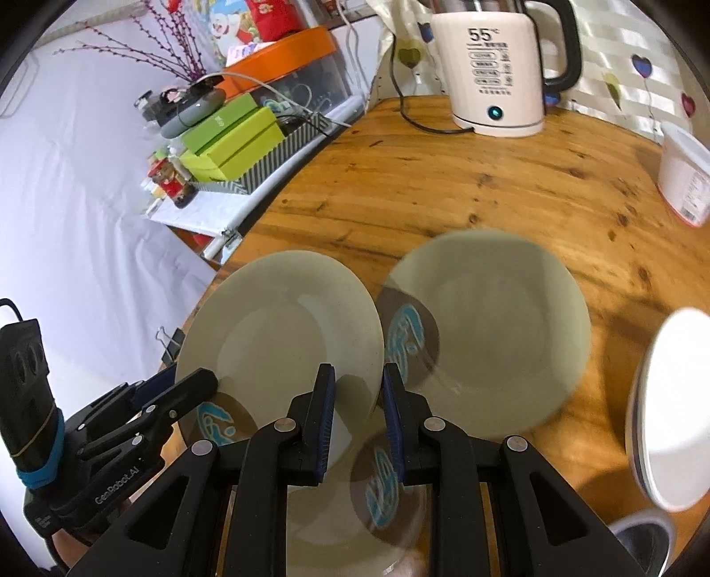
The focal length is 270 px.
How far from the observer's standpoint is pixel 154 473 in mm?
84

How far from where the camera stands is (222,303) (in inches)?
7.05

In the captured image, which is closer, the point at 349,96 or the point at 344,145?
the point at 344,145

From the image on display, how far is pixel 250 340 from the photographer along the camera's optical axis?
0.550 feet

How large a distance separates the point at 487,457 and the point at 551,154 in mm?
342

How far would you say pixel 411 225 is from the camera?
244 millimetres

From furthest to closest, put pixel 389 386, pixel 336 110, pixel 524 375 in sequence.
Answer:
pixel 336 110, pixel 524 375, pixel 389 386

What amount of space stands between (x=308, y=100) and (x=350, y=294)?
55.4cm

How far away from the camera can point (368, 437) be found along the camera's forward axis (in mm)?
156

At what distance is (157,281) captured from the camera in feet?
2.935

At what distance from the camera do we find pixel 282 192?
0.367 meters

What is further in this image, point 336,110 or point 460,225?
point 336,110

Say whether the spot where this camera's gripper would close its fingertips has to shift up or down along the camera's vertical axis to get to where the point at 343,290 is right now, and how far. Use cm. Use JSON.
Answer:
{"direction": "up", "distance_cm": 4.2}

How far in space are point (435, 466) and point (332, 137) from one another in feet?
1.901

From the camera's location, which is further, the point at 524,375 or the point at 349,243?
the point at 349,243

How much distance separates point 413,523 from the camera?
0.115m

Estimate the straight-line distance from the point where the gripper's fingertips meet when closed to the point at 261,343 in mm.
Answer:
70

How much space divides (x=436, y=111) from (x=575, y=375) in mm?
436

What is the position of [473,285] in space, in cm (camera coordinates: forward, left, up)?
(18.0, -8.4, 1.2)

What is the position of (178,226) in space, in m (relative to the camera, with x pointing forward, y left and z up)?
(0.525, 0.410, 0.177)

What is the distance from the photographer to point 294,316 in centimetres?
16.2

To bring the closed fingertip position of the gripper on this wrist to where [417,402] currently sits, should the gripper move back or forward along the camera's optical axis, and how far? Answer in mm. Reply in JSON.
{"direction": "back", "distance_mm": 36}

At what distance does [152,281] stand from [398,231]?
1058 millimetres

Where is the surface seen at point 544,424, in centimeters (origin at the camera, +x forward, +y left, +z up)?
(12.6, -11.7, -7.5)

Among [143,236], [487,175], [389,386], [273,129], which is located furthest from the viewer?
[143,236]

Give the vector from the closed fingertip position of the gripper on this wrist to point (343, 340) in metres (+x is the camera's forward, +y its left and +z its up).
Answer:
(0.009, 0.007, 0.017)

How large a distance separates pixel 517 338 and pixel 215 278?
0.338 m
